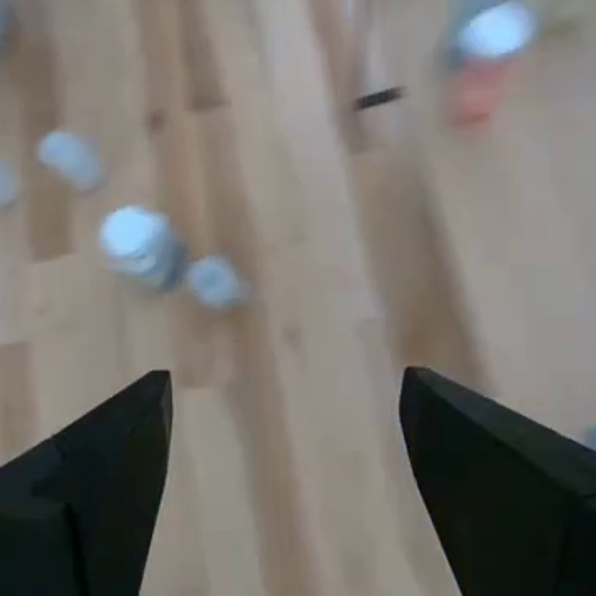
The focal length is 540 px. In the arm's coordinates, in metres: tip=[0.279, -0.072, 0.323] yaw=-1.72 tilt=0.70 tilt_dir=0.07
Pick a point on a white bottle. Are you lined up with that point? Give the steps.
White bottle: at (141, 245)
Going straight down, the gripper lands at: (333, 459)
Offset right in the image ≈ -0.132 m
Offset up in the image ≈ 0.152 m
Image right, in the arm's axes = (cos(yaw), sin(yaw)) = (cos(-1.72), sin(-1.72)) = (-0.149, -0.989)
Image up, in the arm's axes = (-sin(yaw), cos(yaw)) = (0.989, -0.149)
Move = offset right × image right + offset up × image up = -0.132 × (-0.149, -0.989) + 0.152 × (0.989, -0.149) = (0.170, 0.108) m
New position = tip + move = (0.279, -0.072) + (0.170, 0.108) = (0.449, 0.036) m
Distance to move = √(0.170² + 0.108²) = 0.201 m
Lined up (within 0.02 m)? 0.201 ≥ 0.02, so no
